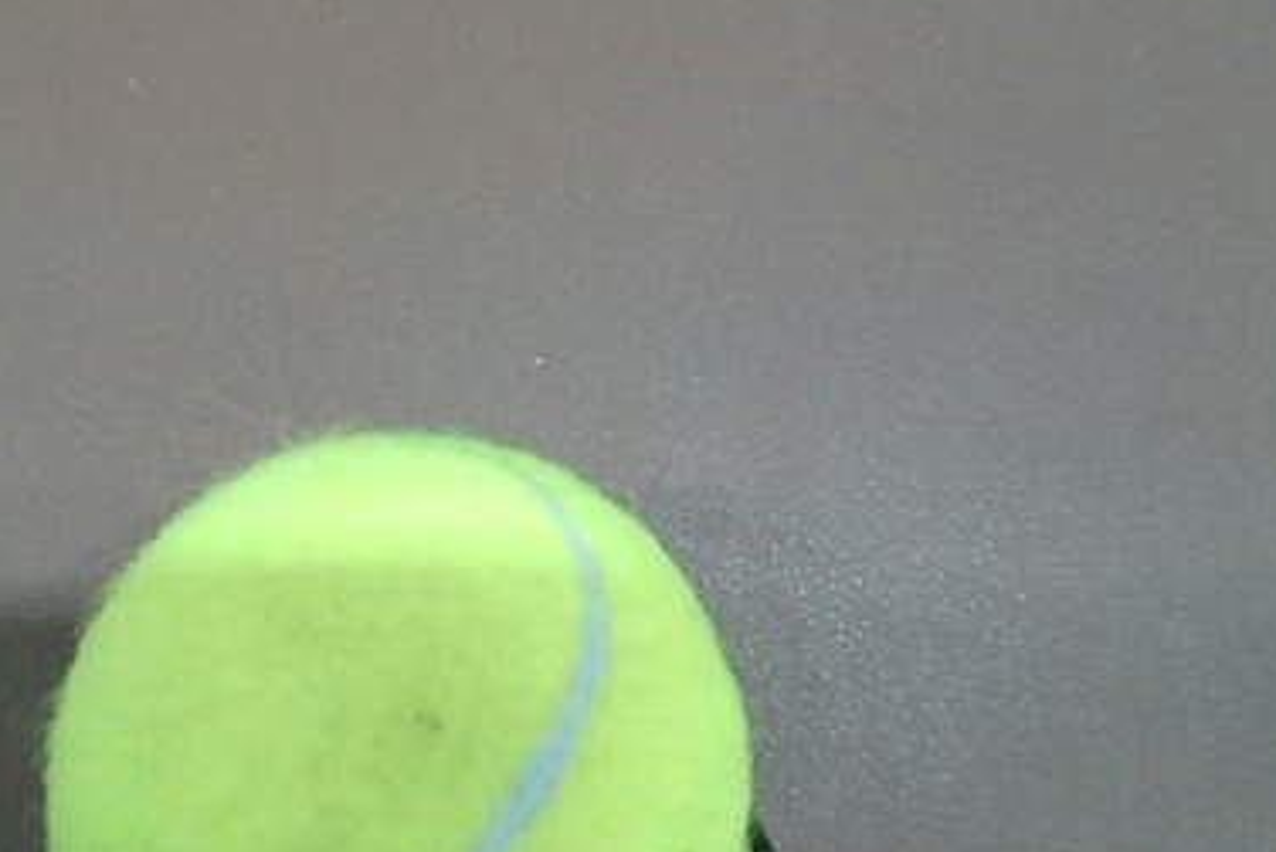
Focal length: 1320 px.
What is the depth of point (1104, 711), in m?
0.164
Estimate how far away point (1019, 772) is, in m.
0.162
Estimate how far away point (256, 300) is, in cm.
17.2
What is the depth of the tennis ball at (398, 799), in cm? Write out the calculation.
Real span ≈ 5.8 cm
Opposite edges: (49, 799), (748, 799)
Span in the image = 748 - 49 = 699 px
Depth = focal length * real span / span in the image = 1320 * 5.8 / 699 = 11.0 cm
